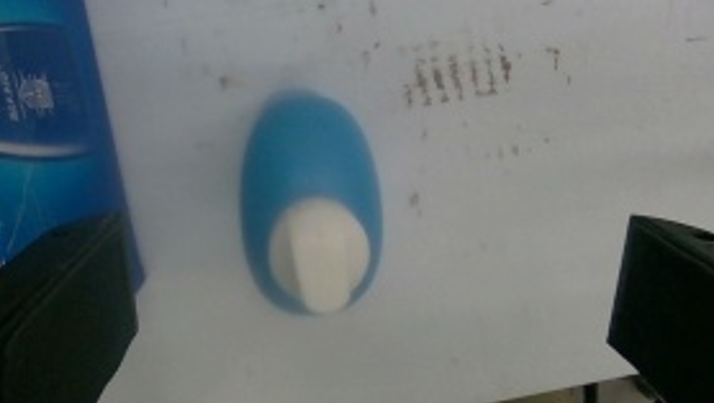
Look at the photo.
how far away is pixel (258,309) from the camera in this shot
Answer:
approx. 37.8 centimeters
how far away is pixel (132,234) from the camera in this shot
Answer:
approx. 35.1 centimeters
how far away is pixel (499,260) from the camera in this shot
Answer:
approx. 39.7 centimeters
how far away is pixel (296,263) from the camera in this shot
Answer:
approx. 17.4 centimeters
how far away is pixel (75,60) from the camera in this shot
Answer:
approx. 28.9 centimeters
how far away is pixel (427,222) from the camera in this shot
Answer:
approx. 38.4 centimeters
